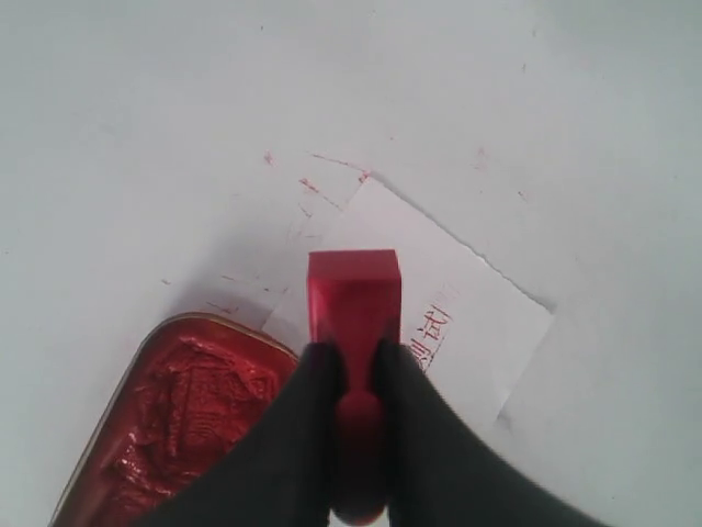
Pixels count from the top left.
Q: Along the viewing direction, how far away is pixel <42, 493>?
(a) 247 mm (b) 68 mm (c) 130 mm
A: (a)
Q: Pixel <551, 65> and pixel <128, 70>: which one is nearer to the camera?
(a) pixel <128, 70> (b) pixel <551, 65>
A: (a)
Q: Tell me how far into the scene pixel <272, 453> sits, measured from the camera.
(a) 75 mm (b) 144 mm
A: (a)
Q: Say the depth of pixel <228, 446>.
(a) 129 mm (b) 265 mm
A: (b)
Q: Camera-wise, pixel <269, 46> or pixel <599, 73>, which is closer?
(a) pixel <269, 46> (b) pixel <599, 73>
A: (a)
